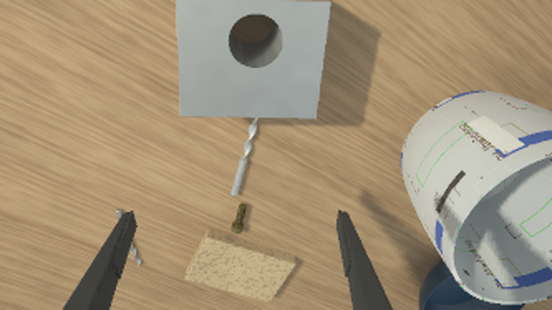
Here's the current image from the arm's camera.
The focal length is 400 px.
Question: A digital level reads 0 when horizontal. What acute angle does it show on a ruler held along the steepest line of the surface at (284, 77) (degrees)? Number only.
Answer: 0

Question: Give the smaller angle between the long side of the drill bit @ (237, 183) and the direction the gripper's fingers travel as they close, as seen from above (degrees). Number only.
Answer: 75

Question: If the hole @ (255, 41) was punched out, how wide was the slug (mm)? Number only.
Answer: 28

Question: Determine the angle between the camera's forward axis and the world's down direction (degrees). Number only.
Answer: 32

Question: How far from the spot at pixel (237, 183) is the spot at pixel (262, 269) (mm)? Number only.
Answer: 86

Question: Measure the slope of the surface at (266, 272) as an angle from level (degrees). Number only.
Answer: 0

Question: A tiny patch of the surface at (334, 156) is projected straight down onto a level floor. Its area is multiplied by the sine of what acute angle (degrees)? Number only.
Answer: 90

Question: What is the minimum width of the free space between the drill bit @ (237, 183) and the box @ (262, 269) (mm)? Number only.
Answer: 40

